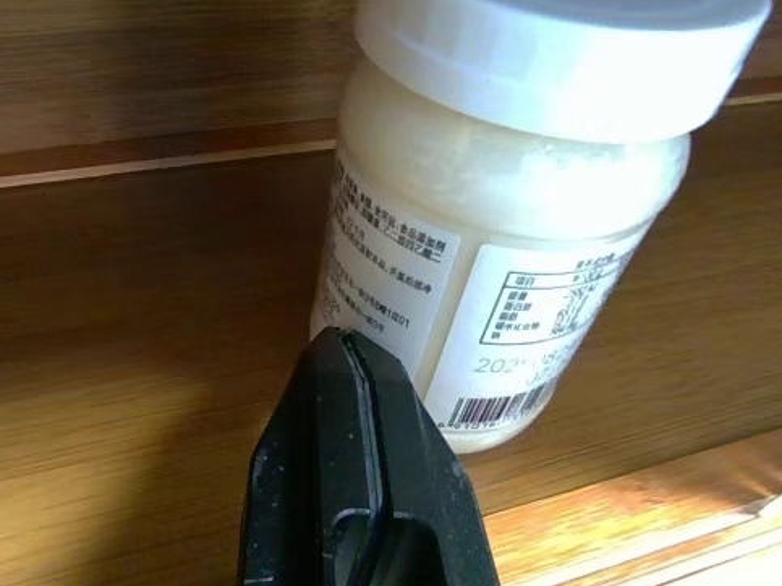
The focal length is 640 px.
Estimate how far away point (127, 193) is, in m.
0.206
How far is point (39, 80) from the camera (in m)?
0.196
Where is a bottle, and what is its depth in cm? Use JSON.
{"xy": [551, 49], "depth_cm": 8.0}
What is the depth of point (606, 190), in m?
0.091
